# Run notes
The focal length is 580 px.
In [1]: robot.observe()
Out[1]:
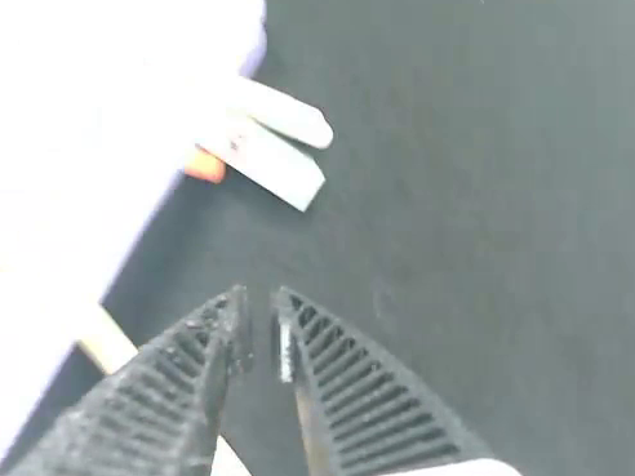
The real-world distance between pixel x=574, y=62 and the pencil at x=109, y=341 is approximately 297 millimetres.
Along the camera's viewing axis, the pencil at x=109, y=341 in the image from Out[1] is 186 millimetres out.
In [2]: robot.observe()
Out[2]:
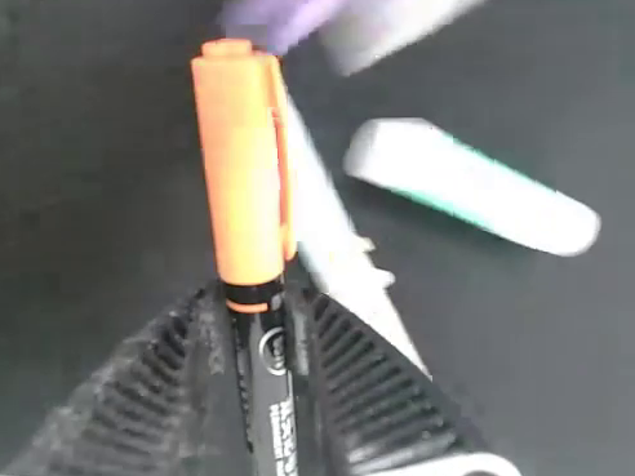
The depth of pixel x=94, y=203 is 174 millimetres.
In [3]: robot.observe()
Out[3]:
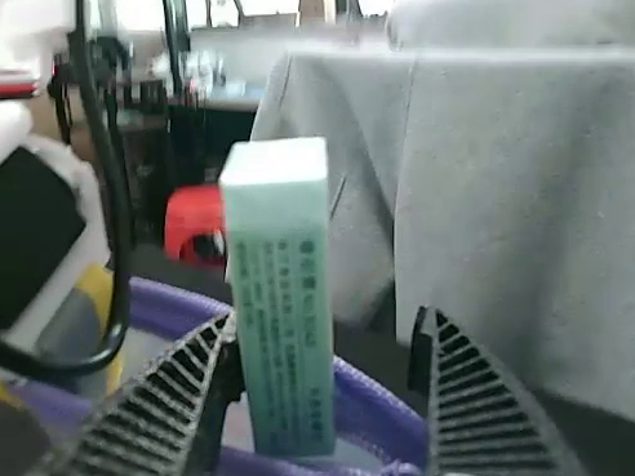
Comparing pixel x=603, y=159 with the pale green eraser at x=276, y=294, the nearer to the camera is the pale green eraser at x=276, y=294.
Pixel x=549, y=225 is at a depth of 519 millimetres.
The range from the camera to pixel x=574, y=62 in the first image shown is 341 millimetres.
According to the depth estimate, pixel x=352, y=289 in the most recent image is 643 millimetres from the camera.
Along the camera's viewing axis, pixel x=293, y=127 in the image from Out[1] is 238 millimetres out.
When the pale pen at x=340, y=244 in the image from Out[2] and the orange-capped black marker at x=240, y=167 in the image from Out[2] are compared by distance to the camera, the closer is the orange-capped black marker.
